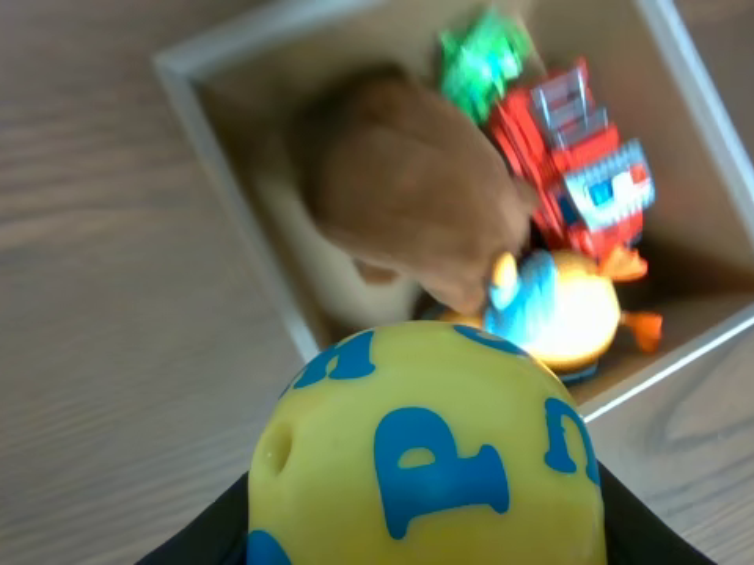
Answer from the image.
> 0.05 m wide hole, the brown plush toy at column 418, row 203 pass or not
no
